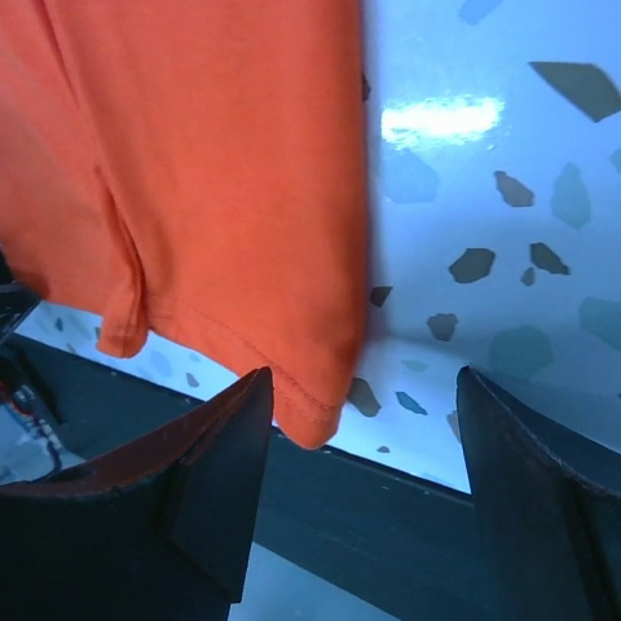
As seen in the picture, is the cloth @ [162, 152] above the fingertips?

yes

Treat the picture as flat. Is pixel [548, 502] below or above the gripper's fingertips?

below

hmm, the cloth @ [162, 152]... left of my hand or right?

left

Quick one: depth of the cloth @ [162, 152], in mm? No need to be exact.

159 mm

